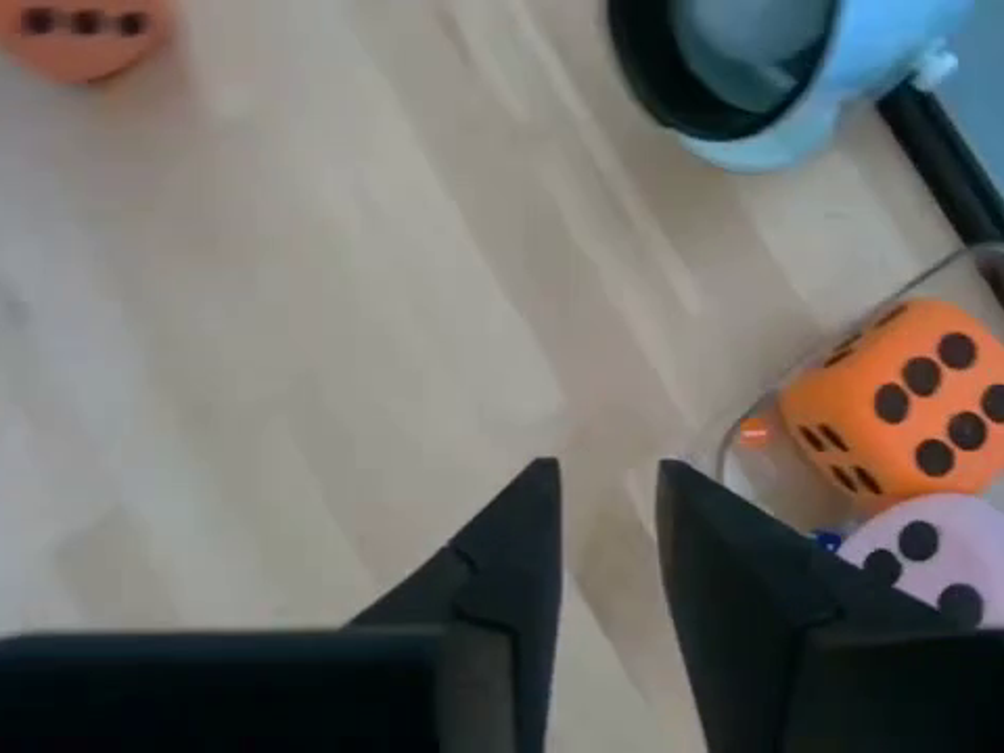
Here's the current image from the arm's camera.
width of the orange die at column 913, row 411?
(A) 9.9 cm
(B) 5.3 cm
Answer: A
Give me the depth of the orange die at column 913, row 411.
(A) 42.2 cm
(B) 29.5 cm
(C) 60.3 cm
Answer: B
